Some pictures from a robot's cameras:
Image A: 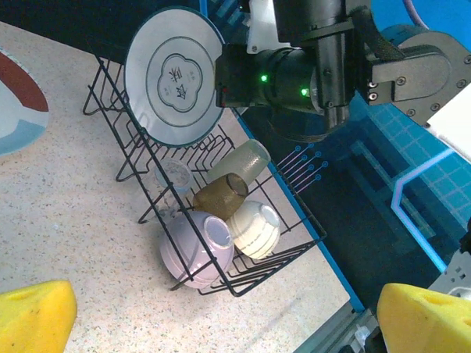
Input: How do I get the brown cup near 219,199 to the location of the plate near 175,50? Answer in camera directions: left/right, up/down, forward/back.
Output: left: 5.7 cm / up: 19.6 cm / back: 11.5 cm
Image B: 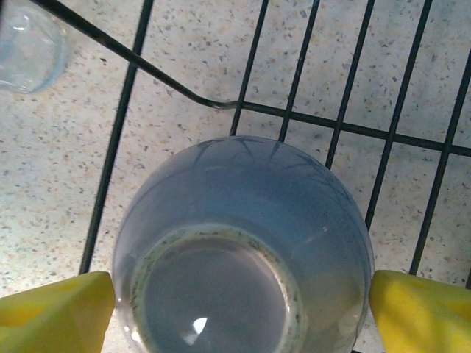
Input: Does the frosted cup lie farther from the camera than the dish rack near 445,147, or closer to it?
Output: closer
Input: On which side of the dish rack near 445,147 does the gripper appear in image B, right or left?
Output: left
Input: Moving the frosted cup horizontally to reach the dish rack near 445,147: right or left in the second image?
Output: right
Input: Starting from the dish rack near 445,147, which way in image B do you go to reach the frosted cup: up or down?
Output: down
